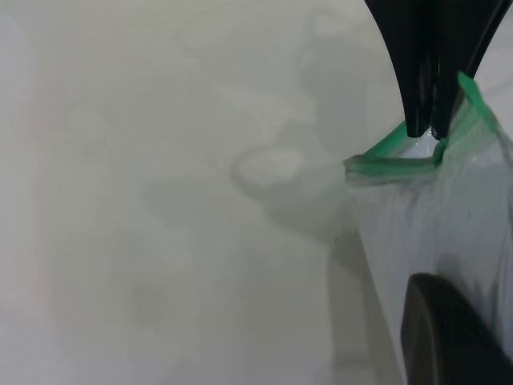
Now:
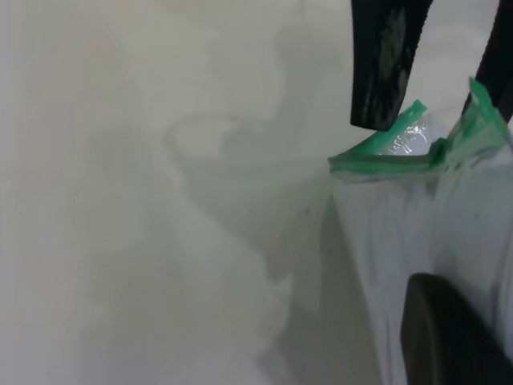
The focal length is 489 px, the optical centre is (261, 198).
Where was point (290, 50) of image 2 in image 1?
[300, 84]
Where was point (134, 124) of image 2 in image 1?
[167, 188]
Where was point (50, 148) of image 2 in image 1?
[97, 227]
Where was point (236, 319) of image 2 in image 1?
[298, 360]
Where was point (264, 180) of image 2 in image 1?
[299, 216]
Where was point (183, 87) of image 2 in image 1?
[206, 143]
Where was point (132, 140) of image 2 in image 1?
[169, 203]
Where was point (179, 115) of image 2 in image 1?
[207, 170]
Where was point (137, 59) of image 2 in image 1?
[160, 126]
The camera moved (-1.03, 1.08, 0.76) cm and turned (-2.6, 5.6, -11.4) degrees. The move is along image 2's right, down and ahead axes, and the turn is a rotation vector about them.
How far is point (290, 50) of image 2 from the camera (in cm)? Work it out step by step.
In image 1: (300, 84)
Lens distortion: small
Without the rotation = (300, 84) rotated by (2.6, -5.6, 11.4) degrees = (277, 66)
Disparity in y = 66 - 50 = 16 px
Pixels from centre = 66 - 198 = -132 px
Depth = (focal length * move down - pixels from centre * move ahead) / disparity = (489 * 1.08 - (-132) * 0.76) / 16 = (528.12 - (-100.32)) / 16 = 628.44 / 16 = 39.3 cm
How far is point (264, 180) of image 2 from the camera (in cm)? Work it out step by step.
In image 1: (299, 216)
Lens distortion: small
Without the rotation = (299, 216) rotated by (2.6, -5.6, 11.4) degrees = (249, 196)
Disparity in y = 196 - 180 = 16 px
Pixels from centre = 196 - 198 = -2 px
Depth = (focal length * move down - pixels from centre * move ahead) / disparity = (489 * 1.08 - (-2) * 0.76) / 16 = (528.12 - (-1.52)) / 16 = 529.64 / 16 = 33.1 cm
